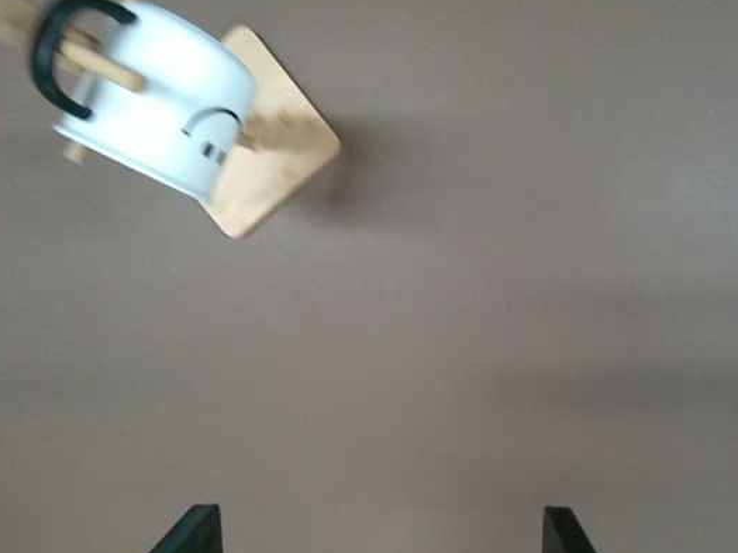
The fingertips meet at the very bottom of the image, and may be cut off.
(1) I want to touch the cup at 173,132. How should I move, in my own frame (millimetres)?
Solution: Left: 129 mm, then up: 161 mm, then forward: 160 mm.
